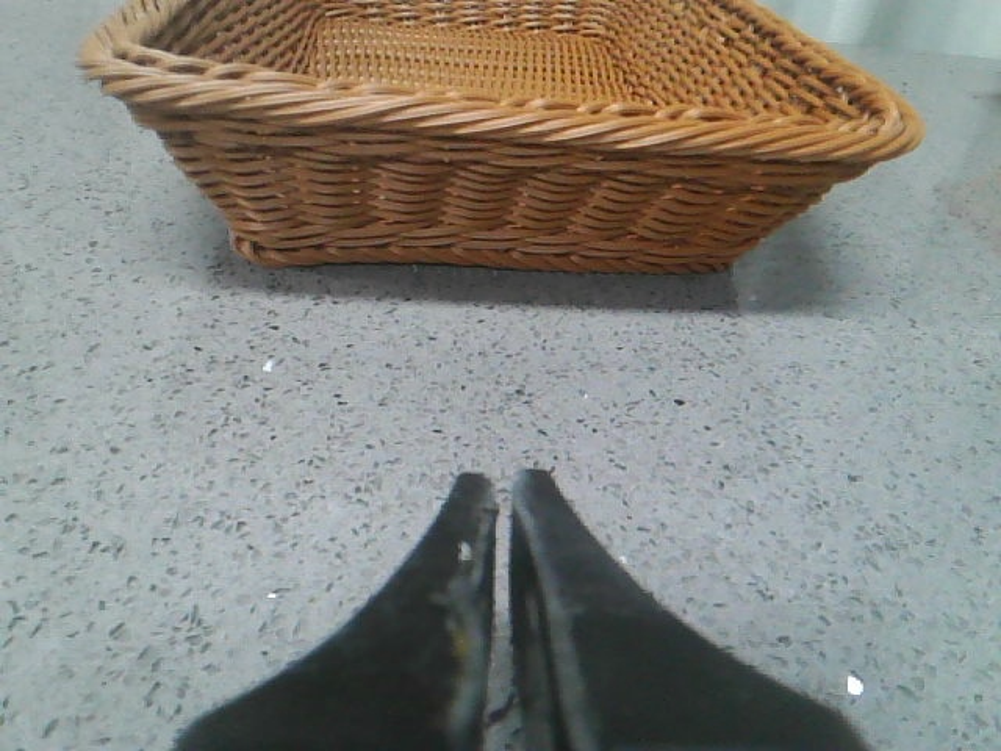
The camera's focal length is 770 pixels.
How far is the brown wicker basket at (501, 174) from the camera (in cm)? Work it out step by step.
Real span ≈ 21.2 cm
Edge pixels: (160, 136), (922, 136)
Apparent span = 922 − 160 = 762 px
Distance from the camera = focal length × real span / apparent span = 770 × 21.2 / 762 = 21.4 cm
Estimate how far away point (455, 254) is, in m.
0.249
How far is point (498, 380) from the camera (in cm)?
21.3
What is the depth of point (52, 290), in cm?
22.5
